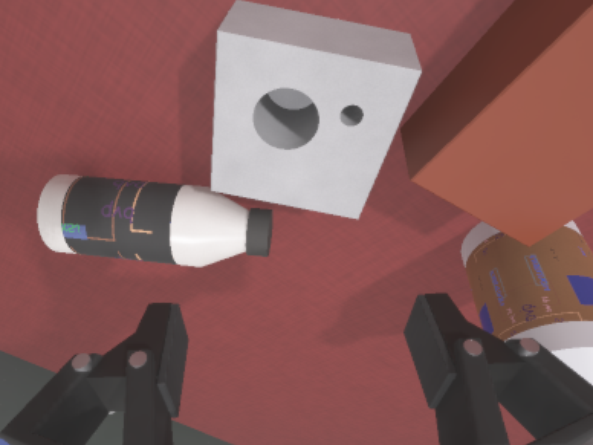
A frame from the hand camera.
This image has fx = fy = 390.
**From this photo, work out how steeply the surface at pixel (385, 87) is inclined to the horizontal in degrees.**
0

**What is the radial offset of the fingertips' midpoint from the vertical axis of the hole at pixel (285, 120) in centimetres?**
2.5

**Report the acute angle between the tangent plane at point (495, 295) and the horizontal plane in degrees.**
90

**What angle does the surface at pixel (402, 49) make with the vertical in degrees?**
0

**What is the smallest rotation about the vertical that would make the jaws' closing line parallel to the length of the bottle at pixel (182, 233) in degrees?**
1

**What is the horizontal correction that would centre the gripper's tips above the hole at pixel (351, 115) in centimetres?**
2.9

